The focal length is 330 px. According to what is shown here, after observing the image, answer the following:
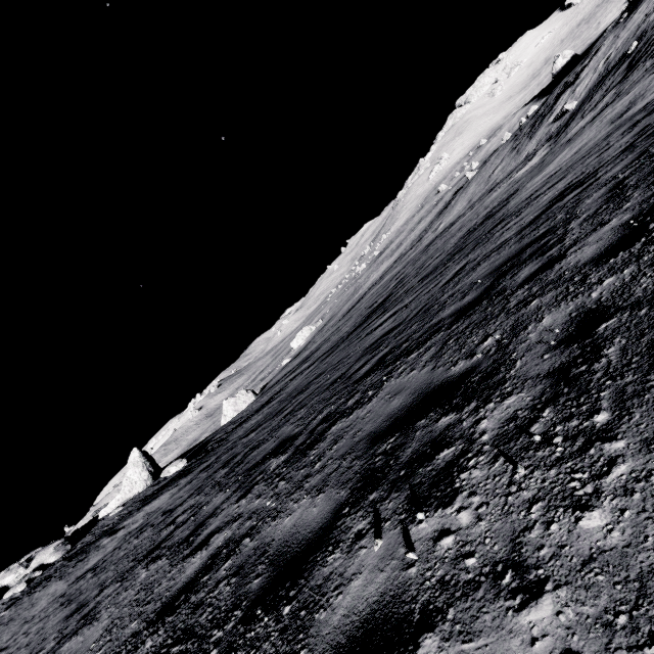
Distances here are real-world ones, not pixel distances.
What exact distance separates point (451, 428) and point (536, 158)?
2684 centimetres

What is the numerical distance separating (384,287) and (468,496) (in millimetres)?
28616

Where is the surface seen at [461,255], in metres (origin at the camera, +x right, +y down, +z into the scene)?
(4.59, -2.43, 11.18)

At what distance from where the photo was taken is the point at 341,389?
21.7ft

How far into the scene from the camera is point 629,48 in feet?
64.3

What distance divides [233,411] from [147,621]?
39756mm

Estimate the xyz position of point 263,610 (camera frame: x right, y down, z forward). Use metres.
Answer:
(-0.44, 1.94, 2.24)

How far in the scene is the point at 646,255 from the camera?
8.04 ft

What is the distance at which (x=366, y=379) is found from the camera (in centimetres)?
579

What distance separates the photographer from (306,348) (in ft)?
166

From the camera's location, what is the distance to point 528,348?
2568mm

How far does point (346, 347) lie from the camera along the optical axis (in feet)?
43.2

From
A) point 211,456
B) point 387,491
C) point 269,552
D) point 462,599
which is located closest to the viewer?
point 462,599

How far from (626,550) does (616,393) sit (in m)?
0.80

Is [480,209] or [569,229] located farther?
[480,209]

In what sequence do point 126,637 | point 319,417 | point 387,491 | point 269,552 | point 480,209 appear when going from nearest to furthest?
point 387,491 < point 269,552 < point 126,637 < point 319,417 < point 480,209

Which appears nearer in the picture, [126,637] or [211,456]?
[126,637]

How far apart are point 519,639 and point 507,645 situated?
0.15ft

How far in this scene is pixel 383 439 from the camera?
3.13m

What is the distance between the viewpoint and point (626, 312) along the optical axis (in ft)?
6.78

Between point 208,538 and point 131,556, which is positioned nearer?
point 208,538

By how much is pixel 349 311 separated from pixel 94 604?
1534 inches

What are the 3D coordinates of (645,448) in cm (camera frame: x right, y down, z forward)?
(125, 48, 129)
